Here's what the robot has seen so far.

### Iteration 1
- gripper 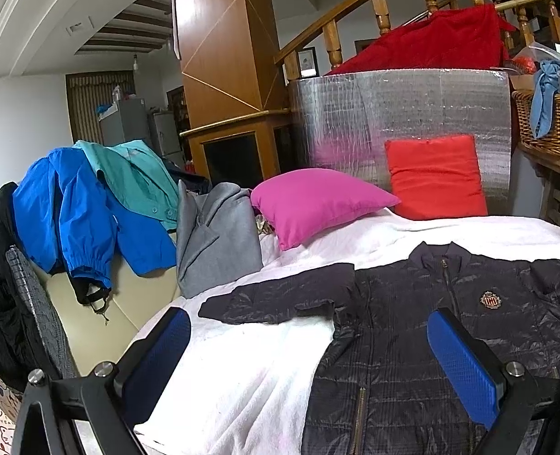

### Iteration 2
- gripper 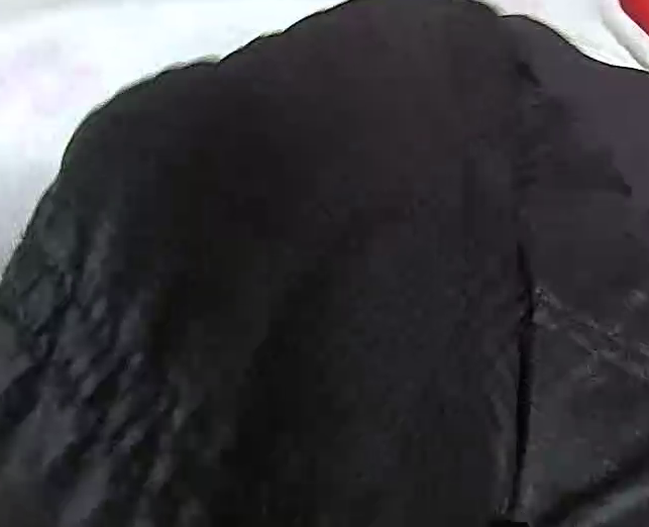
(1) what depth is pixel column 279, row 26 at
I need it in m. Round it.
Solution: It's 0.27 m away.
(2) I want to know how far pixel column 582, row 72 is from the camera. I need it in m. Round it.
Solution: The depth is 0.24 m.
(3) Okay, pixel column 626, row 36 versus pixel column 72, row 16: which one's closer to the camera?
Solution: The closer one is pixel column 72, row 16.
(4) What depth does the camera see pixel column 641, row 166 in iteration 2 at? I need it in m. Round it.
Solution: Close to 0.22 m.
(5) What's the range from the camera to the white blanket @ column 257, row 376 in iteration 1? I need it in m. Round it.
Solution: Estimated at 0.44 m.
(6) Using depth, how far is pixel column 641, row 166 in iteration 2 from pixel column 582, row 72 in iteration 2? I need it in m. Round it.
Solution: That's roughly 0.05 m.
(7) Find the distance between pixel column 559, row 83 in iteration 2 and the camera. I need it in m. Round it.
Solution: Depth: 0.23 m.
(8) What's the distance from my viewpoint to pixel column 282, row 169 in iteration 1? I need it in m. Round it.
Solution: It's 1.20 m away.
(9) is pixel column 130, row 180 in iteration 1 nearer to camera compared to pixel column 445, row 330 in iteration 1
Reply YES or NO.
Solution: NO.
